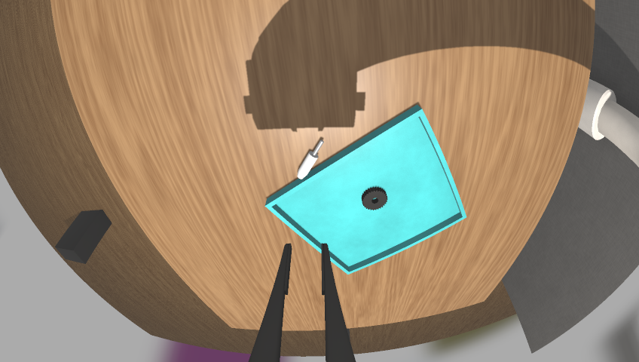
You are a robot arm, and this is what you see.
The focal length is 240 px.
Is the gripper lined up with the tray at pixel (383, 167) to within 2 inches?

No.

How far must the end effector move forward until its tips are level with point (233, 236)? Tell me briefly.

Around 4.9 inches to go.

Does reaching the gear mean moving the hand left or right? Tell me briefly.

From what I can see, right.

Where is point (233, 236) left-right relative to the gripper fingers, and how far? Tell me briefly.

That's 4.5 inches to the left.

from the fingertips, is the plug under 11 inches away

Yes.

